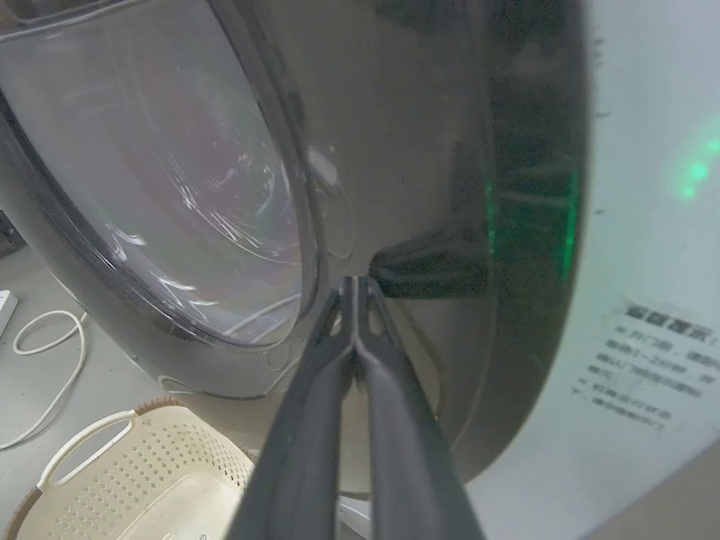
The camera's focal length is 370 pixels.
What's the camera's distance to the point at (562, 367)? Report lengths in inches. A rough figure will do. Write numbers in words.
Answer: Five inches
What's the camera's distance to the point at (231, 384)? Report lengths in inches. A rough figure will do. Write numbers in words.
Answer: Eleven inches
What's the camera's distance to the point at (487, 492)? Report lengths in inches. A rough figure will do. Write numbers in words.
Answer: Eight inches
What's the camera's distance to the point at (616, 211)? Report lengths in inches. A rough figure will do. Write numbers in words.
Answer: Four inches
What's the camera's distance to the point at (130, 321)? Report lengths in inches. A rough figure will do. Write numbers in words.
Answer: Thirteen inches
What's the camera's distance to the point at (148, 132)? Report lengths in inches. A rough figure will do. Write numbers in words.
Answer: Nine inches
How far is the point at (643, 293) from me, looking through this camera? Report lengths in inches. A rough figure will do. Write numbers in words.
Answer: Four inches
